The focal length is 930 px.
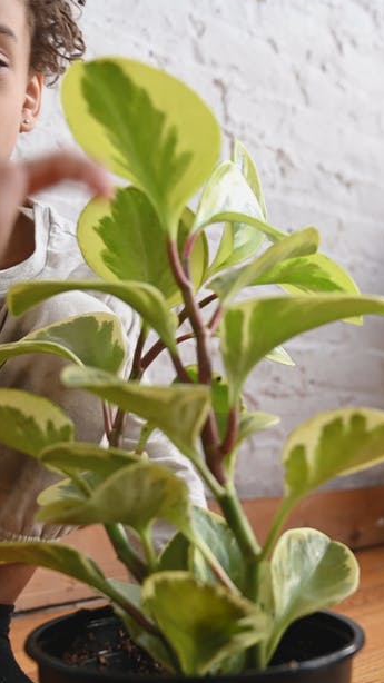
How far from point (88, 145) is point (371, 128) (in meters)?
1.52

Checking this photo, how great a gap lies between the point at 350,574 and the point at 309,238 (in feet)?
0.67

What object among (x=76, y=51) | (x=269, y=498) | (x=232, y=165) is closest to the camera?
(x=232, y=165)

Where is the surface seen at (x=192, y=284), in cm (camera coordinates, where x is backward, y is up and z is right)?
(-58, 4, 0)

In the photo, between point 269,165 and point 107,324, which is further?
point 269,165

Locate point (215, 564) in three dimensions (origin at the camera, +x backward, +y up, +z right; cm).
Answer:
(-51, -12, 1)

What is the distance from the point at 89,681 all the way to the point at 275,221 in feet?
4.12

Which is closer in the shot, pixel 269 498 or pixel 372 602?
pixel 372 602

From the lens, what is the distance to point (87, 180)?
0.52 metres

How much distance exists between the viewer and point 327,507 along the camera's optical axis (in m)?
1.74

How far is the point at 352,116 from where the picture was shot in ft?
6.11

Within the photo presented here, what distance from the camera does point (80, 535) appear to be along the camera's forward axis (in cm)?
132

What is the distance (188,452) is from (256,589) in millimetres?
95

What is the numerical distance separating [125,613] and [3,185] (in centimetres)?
25

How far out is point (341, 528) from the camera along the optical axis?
1.77m

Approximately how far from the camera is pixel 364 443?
480mm

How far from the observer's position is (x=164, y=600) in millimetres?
468

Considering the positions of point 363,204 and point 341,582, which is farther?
point 363,204

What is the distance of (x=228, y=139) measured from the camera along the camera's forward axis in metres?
1.57

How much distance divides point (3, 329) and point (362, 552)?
1.07m

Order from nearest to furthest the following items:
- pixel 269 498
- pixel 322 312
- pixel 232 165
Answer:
pixel 322 312 < pixel 232 165 < pixel 269 498

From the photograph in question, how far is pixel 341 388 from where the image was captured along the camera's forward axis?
1810 millimetres

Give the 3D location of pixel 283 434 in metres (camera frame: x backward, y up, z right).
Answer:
(-1.67, -0.17, 0.16)
